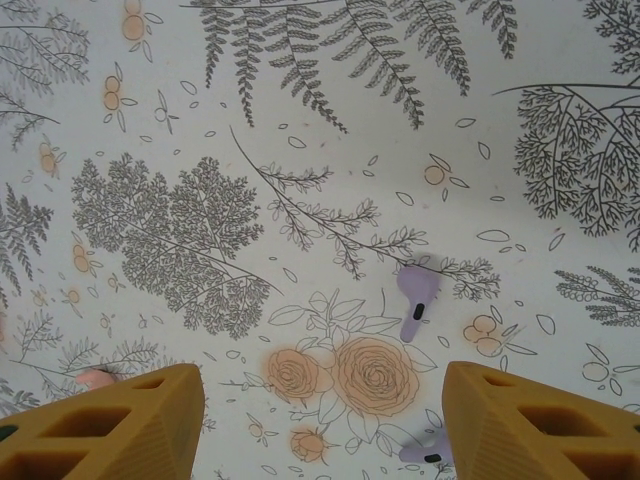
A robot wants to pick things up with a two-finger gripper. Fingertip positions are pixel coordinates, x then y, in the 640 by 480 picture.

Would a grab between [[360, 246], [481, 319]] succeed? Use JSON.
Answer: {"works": true}

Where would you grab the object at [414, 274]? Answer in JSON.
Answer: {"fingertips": [[372, 299], [471, 303]]}

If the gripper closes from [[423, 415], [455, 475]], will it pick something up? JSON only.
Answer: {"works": true}

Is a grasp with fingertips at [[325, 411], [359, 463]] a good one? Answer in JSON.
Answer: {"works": false, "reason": "misses"}

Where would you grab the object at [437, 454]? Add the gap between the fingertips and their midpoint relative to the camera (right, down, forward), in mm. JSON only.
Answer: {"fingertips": [[408, 421], [444, 477]], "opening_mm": 29, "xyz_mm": [46, 92, 172]}

